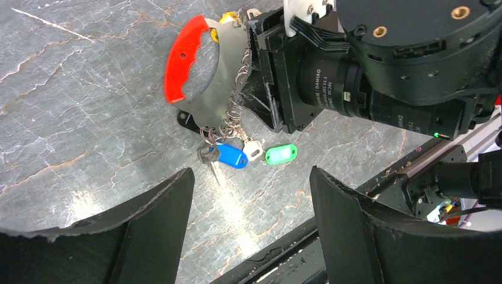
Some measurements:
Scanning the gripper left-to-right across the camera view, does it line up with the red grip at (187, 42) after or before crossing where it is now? before
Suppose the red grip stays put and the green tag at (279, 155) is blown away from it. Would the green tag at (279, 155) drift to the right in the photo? yes
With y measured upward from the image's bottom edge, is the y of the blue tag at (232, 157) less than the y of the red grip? yes
